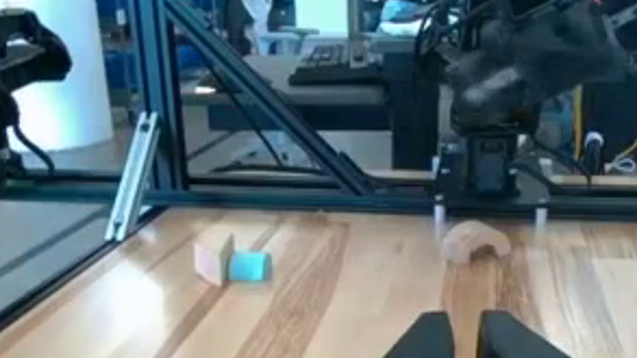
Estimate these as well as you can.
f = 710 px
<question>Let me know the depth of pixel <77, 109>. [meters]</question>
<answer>4.996 m.</answer>
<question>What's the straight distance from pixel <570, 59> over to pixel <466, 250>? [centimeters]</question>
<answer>19.6 cm.</answer>
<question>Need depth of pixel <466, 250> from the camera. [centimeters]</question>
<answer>63.8 cm.</answer>
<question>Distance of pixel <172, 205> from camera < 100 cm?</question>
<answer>Yes.</answer>
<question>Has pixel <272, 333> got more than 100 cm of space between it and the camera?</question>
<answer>No.</answer>
